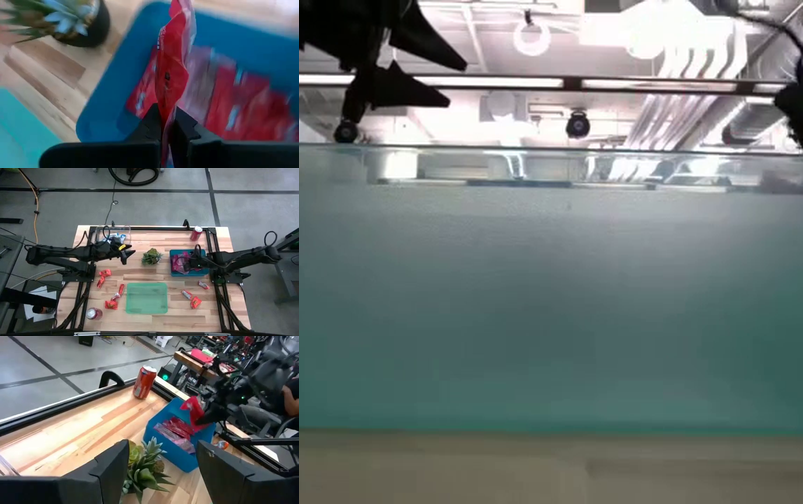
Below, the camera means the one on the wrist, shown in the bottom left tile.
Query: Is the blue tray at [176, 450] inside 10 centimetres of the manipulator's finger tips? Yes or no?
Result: No.
